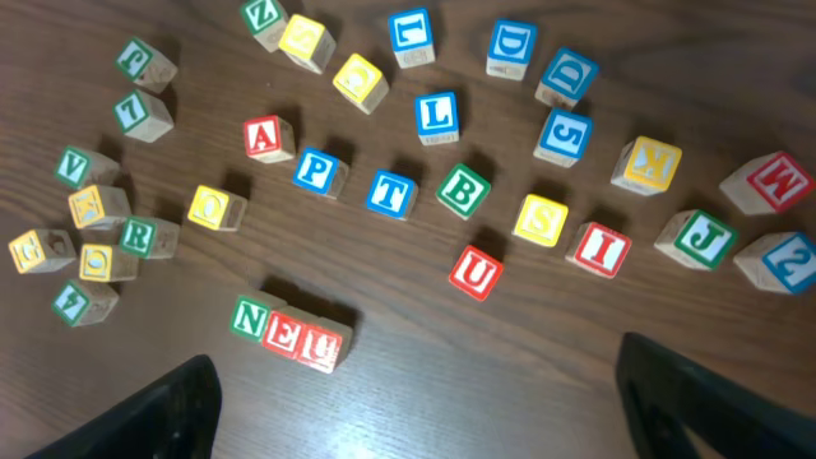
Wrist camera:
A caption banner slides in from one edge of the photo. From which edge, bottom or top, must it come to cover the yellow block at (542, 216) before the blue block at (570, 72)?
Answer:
bottom
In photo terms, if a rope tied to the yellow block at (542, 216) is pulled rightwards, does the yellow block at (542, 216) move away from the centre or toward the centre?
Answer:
away from the centre
